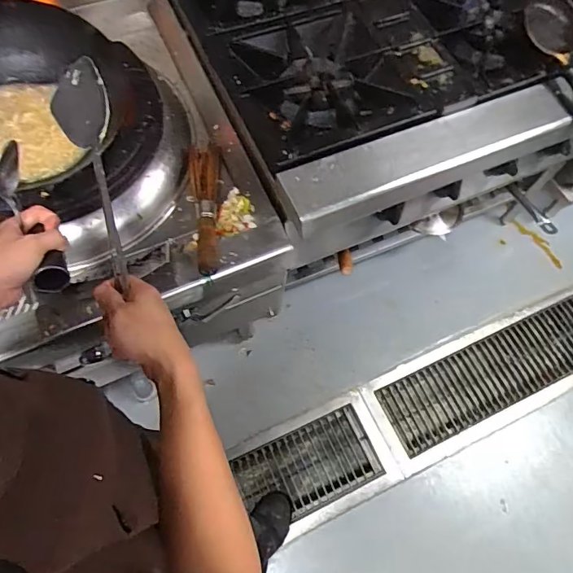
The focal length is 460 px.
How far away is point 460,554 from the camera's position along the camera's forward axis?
125.0 centimetres

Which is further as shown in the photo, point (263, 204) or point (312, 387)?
point (312, 387)

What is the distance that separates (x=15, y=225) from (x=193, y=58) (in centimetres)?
59.9

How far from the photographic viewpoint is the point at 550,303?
5.324ft

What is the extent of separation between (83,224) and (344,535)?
41.92 inches

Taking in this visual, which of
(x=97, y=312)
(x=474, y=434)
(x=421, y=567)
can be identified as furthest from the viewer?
(x=474, y=434)

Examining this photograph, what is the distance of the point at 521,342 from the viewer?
5.169ft

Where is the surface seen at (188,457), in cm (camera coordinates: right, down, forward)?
(-8.4, 14.6, 39.6)

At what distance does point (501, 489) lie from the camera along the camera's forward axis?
1.348 metres

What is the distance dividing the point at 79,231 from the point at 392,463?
1085 mm

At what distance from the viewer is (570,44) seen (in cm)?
86.4

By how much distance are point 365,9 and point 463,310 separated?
1.068 metres

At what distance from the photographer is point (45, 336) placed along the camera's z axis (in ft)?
2.263

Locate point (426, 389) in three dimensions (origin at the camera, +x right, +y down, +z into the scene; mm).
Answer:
(461, 340, 1530)

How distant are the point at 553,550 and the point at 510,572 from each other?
15.1 cm

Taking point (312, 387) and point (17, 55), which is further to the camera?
point (312, 387)

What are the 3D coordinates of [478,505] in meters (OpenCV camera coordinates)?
(0.549, 0.623, 1.320)

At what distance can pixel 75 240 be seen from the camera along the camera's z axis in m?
0.797

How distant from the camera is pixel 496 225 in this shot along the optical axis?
1727 mm

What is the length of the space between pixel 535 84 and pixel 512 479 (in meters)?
1.098

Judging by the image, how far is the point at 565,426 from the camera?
1451 mm

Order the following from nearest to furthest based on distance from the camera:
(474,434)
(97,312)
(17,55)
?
(97,312) → (17,55) → (474,434)
